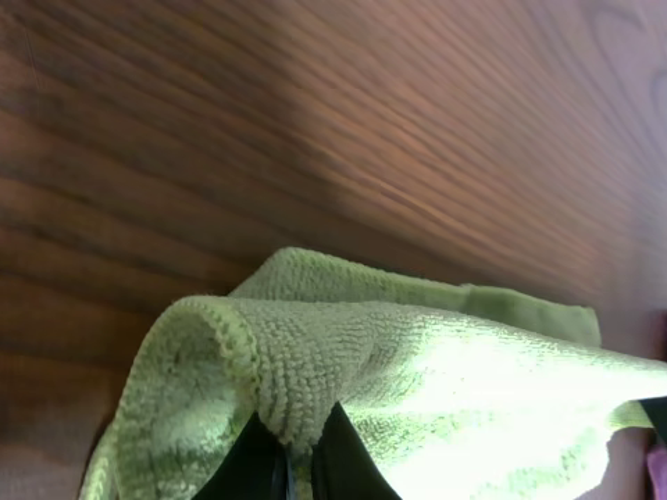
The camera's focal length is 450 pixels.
Of the point at 435,85 and the point at 628,381, the shallower in depth is the point at 435,85.
The actual distance between the point at 635,297 and the point at 513,204 is close to 22.3 cm.
The distance separating the point at 156,368 and the point at 325,461 is roughly 5.4 cm.
The Euclidean distance from the point at 435,85 to the point at 110,307 measures 14.7 cm.
